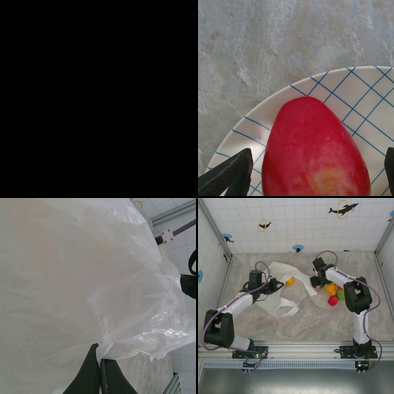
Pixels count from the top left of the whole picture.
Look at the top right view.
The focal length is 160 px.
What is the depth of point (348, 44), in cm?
11.7
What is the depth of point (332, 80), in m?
0.11
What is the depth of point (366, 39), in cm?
11.7
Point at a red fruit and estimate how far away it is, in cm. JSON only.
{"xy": [314, 143], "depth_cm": 8.0}
